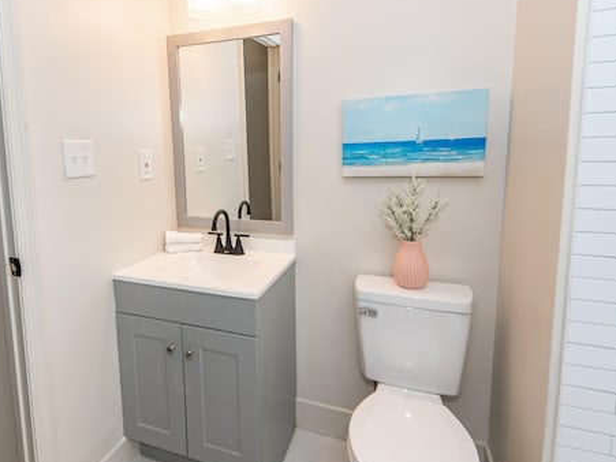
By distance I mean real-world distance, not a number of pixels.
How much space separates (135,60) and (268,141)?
616 millimetres

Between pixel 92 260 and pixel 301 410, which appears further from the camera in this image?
pixel 301 410

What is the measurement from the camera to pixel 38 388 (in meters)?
1.18

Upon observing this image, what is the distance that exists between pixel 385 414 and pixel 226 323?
0.61 metres

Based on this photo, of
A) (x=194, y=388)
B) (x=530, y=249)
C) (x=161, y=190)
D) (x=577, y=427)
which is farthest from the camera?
(x=161, y=190)

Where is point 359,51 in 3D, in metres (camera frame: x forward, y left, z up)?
(1.61, -0.19, 0.69)

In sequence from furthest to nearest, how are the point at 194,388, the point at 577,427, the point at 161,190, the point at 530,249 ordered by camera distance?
the point at 161,190, the point at 194,388, the point at 530,249, the point at 577,427

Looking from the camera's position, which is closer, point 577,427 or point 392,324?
point 577,427

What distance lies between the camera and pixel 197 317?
4.63 feet

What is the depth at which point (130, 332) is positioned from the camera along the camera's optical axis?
1516 mm

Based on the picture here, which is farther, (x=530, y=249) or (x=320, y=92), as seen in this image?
(x=320, y=92)

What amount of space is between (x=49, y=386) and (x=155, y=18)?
4.92 feet

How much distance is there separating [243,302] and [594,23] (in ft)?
3.76

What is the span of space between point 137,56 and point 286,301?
116 centimetres

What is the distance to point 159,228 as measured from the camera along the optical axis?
5.90 ft

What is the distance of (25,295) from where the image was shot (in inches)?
44.8

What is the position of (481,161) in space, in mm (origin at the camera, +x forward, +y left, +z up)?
(1528, -619, 246)

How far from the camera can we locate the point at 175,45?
178 centimetres

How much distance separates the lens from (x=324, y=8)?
163 cm

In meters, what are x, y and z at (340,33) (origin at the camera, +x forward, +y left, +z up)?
(1.62, -0.12, 0.76)

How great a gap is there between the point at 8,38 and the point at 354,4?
117 centimetres

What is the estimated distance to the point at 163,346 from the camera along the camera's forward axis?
1.48m

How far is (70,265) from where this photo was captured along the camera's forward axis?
129 centimetres
